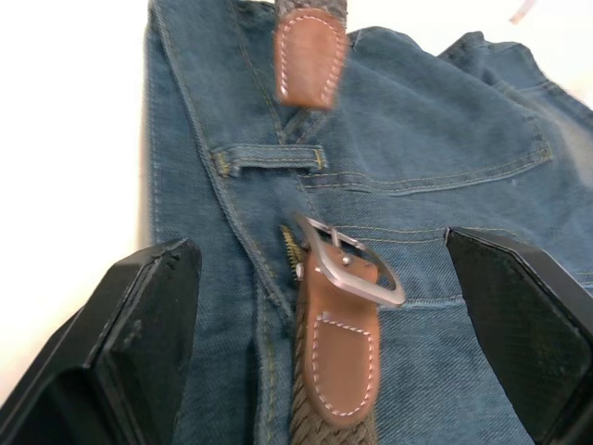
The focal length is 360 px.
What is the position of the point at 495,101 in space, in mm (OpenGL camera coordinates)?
(162, 94, -295)

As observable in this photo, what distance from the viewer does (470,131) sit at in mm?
269

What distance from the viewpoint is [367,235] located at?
0.170m

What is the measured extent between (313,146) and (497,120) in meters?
0.182

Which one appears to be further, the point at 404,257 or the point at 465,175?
the point at 465,175

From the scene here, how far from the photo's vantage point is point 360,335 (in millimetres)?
122

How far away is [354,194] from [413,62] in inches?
6.49

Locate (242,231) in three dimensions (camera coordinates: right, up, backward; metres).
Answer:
(-0.021, -0.005, -0.144)

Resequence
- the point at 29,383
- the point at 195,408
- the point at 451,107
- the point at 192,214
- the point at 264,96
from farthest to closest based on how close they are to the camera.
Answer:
1. the point at 451,107
2. the point at 264,96
3. the point at 192,214
4. the point at 195,408
5. the point at 29,383

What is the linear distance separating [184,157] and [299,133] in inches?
2.48

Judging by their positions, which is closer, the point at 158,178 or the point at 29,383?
the point at 29,383

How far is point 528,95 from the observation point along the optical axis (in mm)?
374

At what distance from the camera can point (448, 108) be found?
0.896 feet

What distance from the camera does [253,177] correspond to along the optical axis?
0.164 m

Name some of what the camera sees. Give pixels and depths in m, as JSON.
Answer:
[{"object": "buckle", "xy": [357, 269], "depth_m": 0.132}]

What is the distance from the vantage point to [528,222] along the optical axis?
0.239 metres

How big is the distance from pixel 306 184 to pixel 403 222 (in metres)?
0.054

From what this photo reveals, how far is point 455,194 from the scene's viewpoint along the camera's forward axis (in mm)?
224
